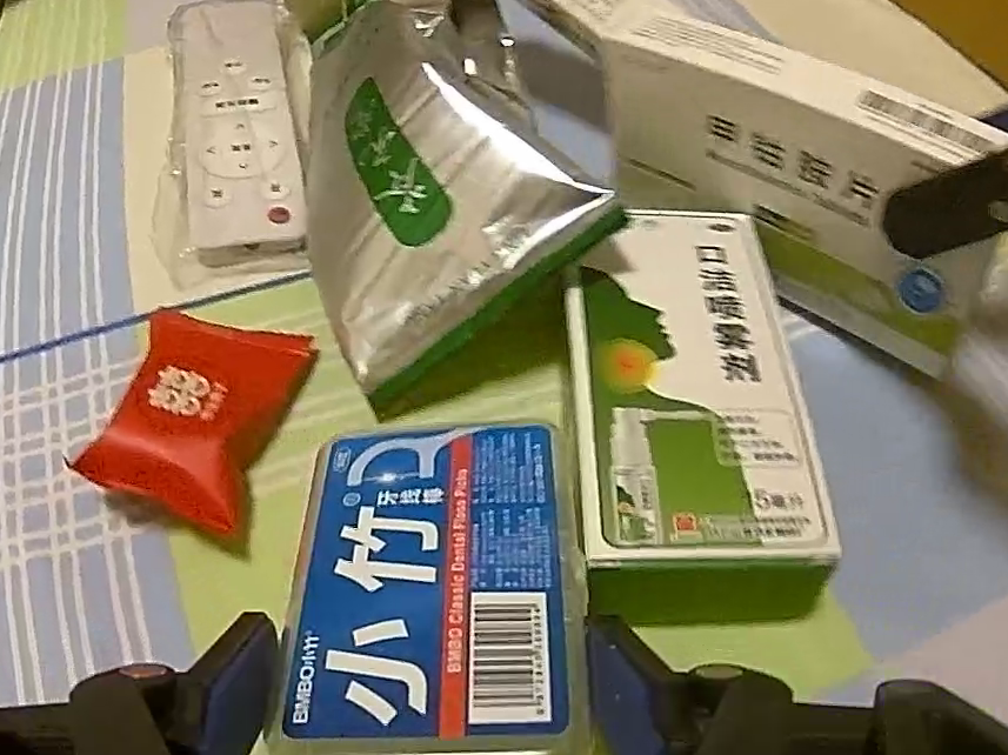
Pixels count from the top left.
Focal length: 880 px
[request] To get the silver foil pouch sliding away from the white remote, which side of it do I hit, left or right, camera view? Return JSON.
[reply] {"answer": "left"}
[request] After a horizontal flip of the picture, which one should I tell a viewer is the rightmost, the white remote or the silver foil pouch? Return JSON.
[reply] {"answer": "the white remote"}
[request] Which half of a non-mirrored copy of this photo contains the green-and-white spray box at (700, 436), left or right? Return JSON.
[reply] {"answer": "right"}
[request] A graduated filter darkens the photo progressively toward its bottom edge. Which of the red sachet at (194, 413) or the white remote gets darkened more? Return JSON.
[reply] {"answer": "the red sachet"}
